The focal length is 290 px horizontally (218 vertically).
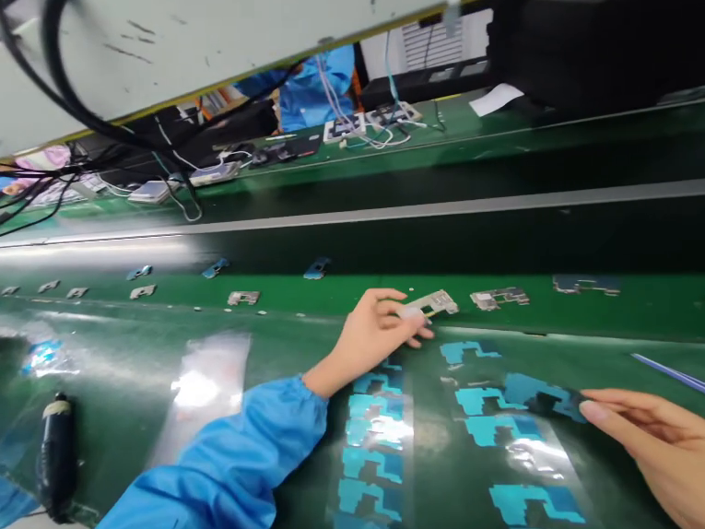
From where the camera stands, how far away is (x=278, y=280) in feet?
1.928

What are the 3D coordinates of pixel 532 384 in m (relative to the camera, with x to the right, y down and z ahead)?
(0.159, 0.142, 0.278)

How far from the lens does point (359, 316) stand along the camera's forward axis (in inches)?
13.90

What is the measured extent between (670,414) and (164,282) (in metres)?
0.848

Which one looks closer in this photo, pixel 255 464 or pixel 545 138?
pixel 255 464

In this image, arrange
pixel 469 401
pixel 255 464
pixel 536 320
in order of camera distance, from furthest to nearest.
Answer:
pixel 536 320, pixel 469 401, pixel 255 464

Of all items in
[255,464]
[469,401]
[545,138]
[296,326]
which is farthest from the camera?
[545,138]

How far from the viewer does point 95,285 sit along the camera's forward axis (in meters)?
0.763

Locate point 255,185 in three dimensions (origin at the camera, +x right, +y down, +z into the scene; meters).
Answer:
(-0.337, -0.361, 0.990)

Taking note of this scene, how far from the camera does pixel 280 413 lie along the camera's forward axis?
0.301 meters

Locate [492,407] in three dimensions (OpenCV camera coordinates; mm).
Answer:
(155, 212, 343)

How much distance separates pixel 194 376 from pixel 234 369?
0.075 metres

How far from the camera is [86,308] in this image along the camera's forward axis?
684 mm

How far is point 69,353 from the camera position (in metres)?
0.584

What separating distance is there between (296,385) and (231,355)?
19.4cm

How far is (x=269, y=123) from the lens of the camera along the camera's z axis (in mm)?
1567

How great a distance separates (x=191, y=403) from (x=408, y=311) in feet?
1.247

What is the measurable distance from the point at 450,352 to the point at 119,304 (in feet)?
2.436

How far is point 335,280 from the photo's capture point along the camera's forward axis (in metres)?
0.554

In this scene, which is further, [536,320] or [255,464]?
[536,320]

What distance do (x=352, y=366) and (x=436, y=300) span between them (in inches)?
5.63

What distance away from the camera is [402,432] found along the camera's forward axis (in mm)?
341
